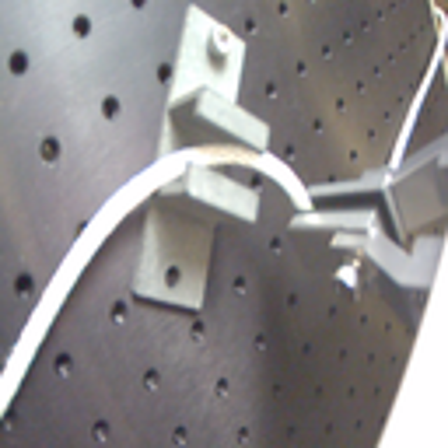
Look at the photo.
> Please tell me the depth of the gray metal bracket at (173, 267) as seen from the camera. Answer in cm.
14.1 centimeters
